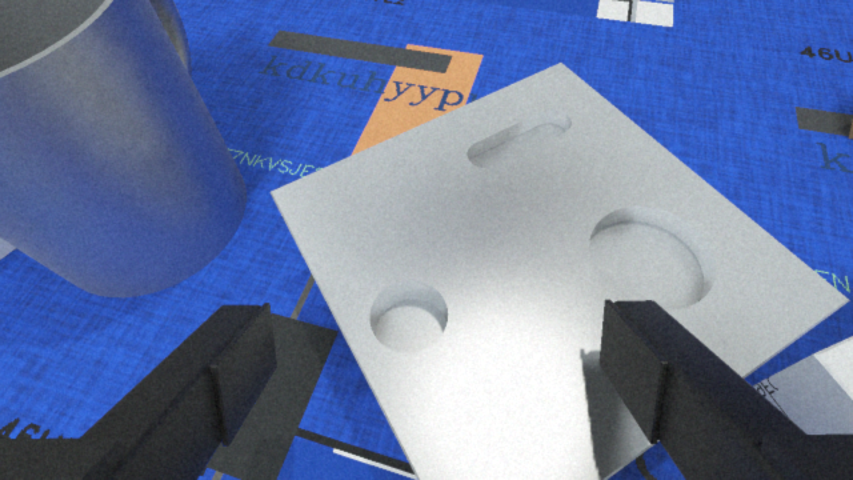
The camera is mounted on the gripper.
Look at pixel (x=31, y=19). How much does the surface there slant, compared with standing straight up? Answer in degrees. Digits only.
0

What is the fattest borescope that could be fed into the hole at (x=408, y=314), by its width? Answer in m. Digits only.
0.022

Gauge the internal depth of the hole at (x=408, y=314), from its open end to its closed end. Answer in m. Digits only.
0.012

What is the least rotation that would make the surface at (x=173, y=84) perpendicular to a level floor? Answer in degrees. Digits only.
1

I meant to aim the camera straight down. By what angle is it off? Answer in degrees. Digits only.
33

